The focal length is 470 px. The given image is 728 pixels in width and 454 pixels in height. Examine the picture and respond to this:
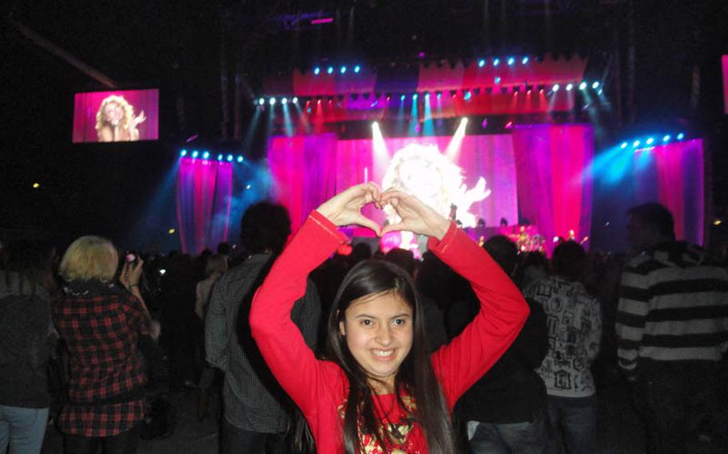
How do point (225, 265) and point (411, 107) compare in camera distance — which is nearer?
point (225, 265)

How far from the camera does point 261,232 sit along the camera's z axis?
8.67 ft

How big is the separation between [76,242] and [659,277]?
332cm

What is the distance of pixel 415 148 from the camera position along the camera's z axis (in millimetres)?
12703

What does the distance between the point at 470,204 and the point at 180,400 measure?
346 inches

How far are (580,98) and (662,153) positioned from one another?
7.72 ft

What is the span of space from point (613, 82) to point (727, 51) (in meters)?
2.05

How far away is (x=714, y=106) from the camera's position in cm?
995

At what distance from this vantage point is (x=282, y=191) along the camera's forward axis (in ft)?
43.5

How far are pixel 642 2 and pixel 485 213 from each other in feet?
18.5

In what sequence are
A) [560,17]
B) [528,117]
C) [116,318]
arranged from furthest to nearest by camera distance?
[528,117] > [560,17] > [116,318]

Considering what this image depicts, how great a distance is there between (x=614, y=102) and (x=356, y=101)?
6.09 metres

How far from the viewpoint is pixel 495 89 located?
37.7 ft

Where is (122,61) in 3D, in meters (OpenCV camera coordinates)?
(-5.80, -3.96, 11.26)

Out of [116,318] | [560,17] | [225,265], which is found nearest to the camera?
[116,318]

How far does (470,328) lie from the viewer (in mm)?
1541

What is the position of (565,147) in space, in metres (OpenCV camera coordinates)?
(5.27, -2.09, 12.31)

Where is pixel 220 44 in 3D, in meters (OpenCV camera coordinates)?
(-3.16, -4.02, 10.34)

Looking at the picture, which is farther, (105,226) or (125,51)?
(105,226)

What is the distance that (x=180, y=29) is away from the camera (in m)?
10.1

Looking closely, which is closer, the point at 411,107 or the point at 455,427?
the point at 455,427

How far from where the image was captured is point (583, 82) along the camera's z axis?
11.0m

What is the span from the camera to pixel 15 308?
8.62 ft
